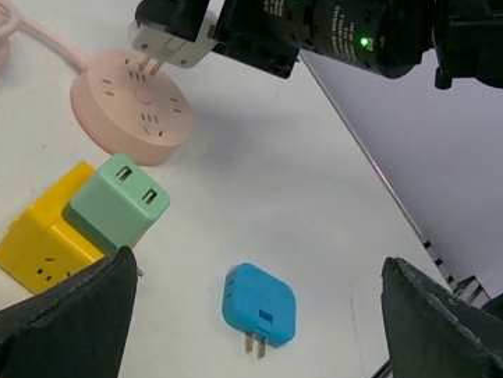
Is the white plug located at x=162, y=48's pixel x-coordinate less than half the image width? Yes.
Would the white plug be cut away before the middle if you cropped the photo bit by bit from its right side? No.
